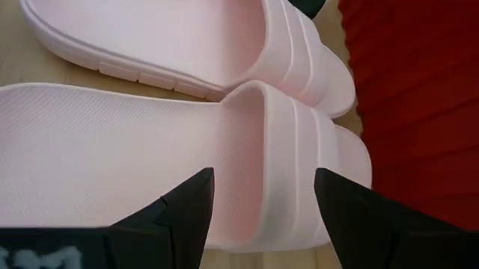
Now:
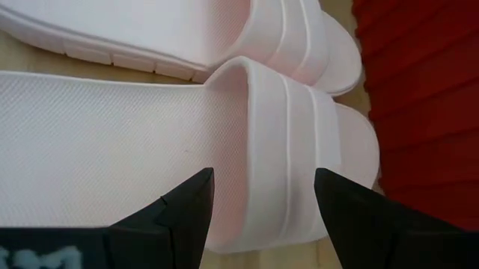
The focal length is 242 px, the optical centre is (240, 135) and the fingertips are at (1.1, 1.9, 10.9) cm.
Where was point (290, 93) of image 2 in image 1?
[297, 112]
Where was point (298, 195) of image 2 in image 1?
[304, 201]
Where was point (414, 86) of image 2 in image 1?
[402, 111]
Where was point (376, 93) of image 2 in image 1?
[367, 116]
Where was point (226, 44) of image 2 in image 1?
[242, 69]
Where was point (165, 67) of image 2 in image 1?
[184, 86]
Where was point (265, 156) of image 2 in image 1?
[276, 166]
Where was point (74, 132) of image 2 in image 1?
[100, 139]
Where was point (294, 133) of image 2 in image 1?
[300, 148]
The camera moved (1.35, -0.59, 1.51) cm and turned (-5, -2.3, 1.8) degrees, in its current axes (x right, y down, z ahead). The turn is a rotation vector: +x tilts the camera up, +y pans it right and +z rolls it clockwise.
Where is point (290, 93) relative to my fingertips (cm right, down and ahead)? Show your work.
Match in image 1: (297, 112)
Lens distortion: small
With the camera's turn undone = (297, 112) rotated by (5, 2.3, -1.8) degrees = (307, 88)
Disparity in x = 307 - 290 = 17 px
Pixels from centre = 307 - 240 = 67 px
Depth = (focal length * move right - pixels from centre * move ahead) / disparity = (242 * 1.35 - 67 * 1.51) / 17 = (326.7 - 101.17) / 17 = 225.53 / 17 = 13.3 cm
Right of the camera = (x - centre x) * depth / focal length = (290 - 240) * 13.3 / 242 = 2.7 cm
Down from the camera = (y - centre y) * depth / focal length = (93 - 135) * 13.3 / 242 = -2.3 cm
Offset = (right, down, depth) - fingertips = (2.7, -2.3, 13.3) - (1.1, 1.9, 10.9) = (1.6, -4.2, 2.4) cm
Would closing now pinch that exact spot? no
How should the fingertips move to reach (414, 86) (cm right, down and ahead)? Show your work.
Match in image 1: (402, 111)
Lens distortion: small
With the camera's turn undone = (402, 111) rotated by (5, 2.3, -1.8) degrees = (418, 83)
Disparity in x = 418 - 414 = 4 px, too small to triangulate
Depth: about 19.1 cm
Right of the camera: about 13.9 cm
Down from the camera: about -3.9 cm
Offset = (right, down, depth) - fingertips = (13.9, -3.9, 19.1) - (1.1, 1.9, 10.9) = (12.8, -5.8, 8.2) cm
Would closing now pinch that exact spot? no
